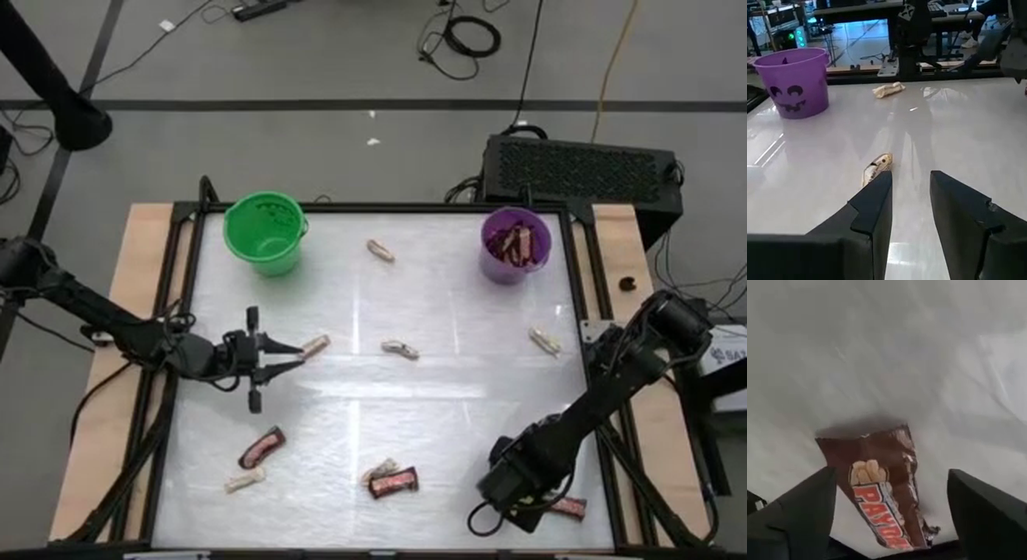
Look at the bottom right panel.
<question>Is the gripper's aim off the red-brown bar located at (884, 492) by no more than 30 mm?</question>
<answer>Yes.</answer>
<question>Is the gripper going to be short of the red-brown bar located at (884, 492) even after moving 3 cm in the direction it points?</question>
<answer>No.</answer>
